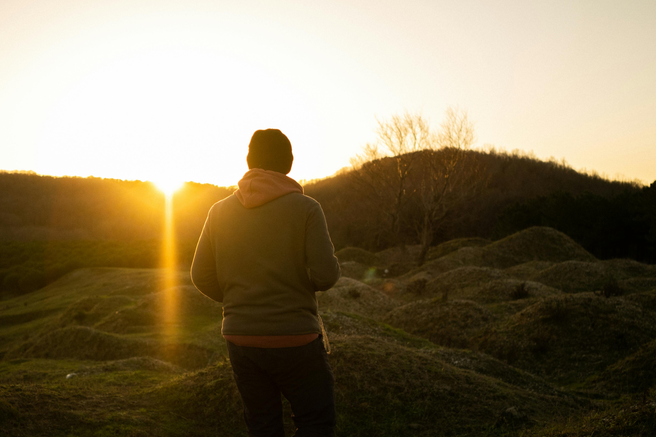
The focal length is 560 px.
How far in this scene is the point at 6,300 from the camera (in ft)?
110

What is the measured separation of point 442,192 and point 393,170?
21.1 feet

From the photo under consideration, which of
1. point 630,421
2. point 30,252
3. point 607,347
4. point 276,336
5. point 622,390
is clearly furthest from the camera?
point 30,252

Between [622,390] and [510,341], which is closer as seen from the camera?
[622,390]

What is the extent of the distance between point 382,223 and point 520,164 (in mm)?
38687

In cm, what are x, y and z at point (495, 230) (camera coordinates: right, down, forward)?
(1165, 85, 4099)

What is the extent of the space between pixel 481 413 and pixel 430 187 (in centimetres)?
2478

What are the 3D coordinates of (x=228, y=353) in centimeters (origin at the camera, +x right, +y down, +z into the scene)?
(-52, 70, 287)

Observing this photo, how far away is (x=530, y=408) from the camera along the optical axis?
700 centimetres

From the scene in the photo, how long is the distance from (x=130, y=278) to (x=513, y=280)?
19466 millimetres

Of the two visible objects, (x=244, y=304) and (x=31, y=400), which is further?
(x=31, y=400)

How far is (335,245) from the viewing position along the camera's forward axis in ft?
168

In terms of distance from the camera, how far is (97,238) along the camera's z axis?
227 ft

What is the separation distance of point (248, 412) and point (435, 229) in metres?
28.9

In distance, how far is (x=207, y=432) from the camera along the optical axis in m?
6.00

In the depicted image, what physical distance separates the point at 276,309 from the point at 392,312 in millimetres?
13980

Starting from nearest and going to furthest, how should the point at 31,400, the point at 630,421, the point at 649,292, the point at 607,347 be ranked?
the point at 630,421
the point at 31,400
the point at 607,347
the point at 649,292

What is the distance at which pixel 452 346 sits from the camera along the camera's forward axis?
521 inches

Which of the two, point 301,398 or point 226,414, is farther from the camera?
point 226,414

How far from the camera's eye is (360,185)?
4271 cm

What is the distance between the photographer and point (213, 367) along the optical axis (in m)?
7.38

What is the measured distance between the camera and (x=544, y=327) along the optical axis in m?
12.5

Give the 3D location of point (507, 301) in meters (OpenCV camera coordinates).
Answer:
(5.19, 2.43, 17.07)
